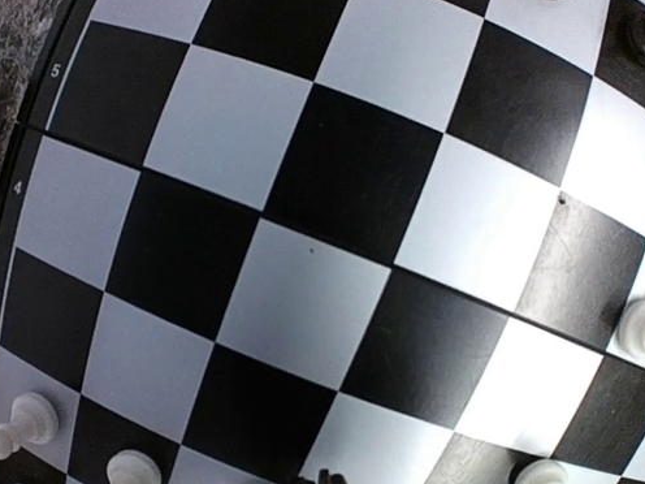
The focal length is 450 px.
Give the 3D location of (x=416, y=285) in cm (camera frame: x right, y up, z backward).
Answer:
(2.1, -1.0, -9.9)

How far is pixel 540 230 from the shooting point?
3.83 inches

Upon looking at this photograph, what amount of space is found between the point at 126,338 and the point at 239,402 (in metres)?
0.033

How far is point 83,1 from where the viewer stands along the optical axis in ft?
0.319

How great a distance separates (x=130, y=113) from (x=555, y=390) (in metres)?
0.127

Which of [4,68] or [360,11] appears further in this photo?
[4,68]

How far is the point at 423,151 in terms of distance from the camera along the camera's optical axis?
0.097 metres

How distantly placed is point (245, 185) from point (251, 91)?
2.2 cm

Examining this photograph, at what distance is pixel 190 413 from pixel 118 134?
7.2 centimetres

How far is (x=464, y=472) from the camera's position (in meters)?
0.103

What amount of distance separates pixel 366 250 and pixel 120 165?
62 millimetres

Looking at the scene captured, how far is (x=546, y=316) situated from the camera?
99 mm

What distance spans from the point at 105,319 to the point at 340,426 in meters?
0.065

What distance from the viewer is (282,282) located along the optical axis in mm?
101

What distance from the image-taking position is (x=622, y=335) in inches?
3.78

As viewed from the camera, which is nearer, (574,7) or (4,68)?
(574,7)

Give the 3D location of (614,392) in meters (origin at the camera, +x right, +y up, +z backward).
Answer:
(0.081, -0.040, -0.100)

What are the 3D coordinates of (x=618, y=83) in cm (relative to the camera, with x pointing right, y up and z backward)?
(7.7, 4.1, -9.3)

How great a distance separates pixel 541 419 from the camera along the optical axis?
0.101 metres

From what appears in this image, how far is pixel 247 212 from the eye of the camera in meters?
0.100
